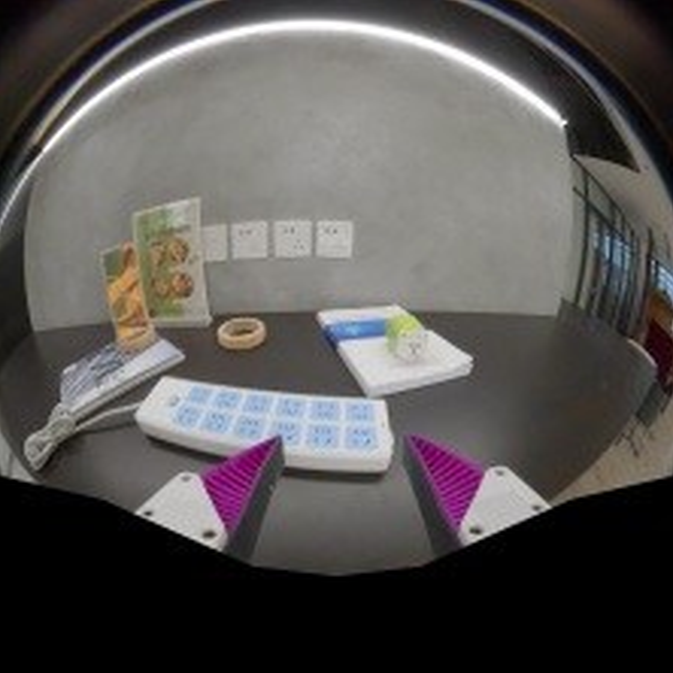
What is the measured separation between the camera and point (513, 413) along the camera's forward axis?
337mm

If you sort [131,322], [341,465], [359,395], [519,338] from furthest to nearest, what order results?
[519,338] → [131,322] → [359,395] → [341,465]

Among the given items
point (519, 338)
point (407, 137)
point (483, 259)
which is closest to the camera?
point (407, 137)

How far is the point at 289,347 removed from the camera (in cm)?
51.1

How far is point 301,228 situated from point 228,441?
1.626 feet

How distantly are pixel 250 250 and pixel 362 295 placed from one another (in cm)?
30.7

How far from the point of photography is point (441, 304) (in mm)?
724

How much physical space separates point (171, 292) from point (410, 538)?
2.207ft

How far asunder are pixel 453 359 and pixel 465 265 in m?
0.377

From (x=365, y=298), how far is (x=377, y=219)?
0.207m

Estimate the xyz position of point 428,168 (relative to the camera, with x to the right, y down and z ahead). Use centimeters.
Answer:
(23.9, -43.6, 55.5)

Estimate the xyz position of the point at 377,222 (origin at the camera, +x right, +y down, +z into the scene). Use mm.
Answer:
(100, -279, 606)

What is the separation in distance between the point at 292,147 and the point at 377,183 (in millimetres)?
224

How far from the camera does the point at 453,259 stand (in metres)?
0.671

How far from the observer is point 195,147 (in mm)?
451

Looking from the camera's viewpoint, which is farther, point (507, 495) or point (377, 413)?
point (377, 413)

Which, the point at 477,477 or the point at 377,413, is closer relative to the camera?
the point at 477,477

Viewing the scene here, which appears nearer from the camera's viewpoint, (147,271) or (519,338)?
(147,271)

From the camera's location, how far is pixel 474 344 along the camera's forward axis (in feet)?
1.802

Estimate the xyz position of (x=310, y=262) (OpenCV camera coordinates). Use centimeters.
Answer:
(-6.3, -18.1, 62.8)

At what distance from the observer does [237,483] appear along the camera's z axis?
99 mm

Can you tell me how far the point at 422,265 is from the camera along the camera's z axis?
0.667 m

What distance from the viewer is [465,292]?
2.355 feet
